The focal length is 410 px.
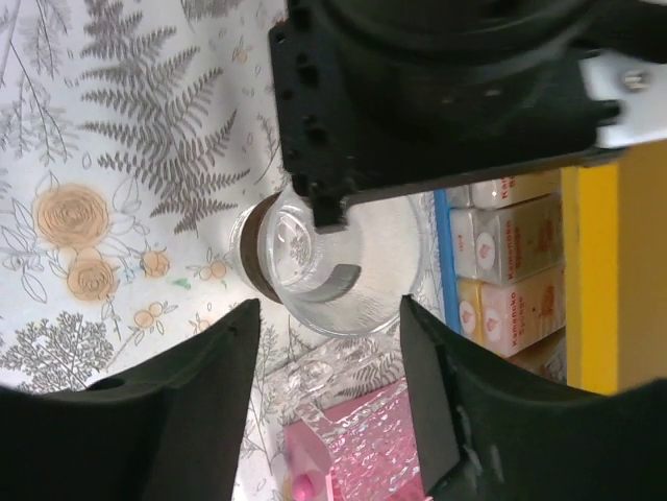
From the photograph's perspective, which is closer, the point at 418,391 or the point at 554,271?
the point at 418,391

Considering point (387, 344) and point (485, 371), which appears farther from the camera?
point (387, 344)

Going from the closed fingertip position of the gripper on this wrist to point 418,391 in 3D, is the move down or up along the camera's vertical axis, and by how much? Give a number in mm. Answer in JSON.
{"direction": "down", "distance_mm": 20}

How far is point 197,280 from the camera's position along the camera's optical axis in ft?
0.975

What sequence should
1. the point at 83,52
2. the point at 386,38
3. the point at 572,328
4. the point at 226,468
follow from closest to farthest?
the point at 386,38 < the point at 226,468 < the point at 83,52 < the point at 572,328

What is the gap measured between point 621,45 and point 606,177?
0.235 m

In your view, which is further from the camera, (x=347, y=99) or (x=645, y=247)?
(x=645, y=247)

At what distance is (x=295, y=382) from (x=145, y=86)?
25.1cm

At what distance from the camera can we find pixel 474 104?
9.3 centimetres

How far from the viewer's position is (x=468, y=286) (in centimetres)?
40.6

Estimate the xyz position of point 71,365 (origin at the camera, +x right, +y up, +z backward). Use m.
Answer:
(-0.170, -0.071, -0.262)

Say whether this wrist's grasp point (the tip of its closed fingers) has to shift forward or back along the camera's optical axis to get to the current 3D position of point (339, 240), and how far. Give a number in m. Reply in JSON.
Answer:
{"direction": "forward", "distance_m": 0.082}

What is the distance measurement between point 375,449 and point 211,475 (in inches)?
8.22

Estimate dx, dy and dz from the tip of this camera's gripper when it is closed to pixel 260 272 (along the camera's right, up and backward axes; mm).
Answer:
(-36, 10, -58)

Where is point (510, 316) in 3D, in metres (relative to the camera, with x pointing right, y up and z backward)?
(0.165, -0.058, -0.381)

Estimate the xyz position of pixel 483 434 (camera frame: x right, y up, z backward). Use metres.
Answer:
(0.025, -0.030, -0.068)

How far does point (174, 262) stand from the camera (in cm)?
28.8

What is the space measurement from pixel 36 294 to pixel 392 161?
0.806 feet

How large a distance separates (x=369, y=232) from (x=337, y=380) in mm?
198

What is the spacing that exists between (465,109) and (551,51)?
0.066 feet

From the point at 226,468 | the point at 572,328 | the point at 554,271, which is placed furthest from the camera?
the point at 554,271

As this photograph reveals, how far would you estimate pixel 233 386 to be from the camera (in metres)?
0.110

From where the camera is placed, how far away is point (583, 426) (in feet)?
0.150

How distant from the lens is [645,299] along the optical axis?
35.5cm

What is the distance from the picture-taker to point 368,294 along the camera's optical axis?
0.681 feet

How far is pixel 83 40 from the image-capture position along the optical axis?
0.808 ft

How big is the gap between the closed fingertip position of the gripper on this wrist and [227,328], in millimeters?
47
